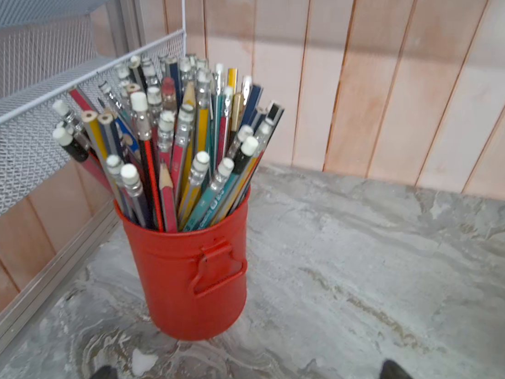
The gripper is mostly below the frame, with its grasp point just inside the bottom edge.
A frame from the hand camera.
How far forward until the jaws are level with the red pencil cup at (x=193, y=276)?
Around 9.9 centimetres.
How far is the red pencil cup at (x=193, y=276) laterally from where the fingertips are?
3.7 centimetres to the left.
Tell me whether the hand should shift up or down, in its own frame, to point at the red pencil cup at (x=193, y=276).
Down.
